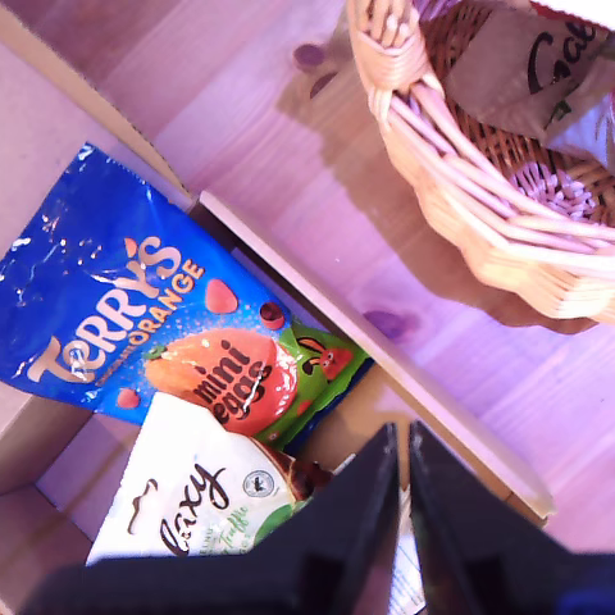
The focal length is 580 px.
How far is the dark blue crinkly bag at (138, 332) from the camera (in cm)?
25.8
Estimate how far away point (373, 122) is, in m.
0.308
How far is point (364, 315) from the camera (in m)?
0.308
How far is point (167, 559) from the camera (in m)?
0.058
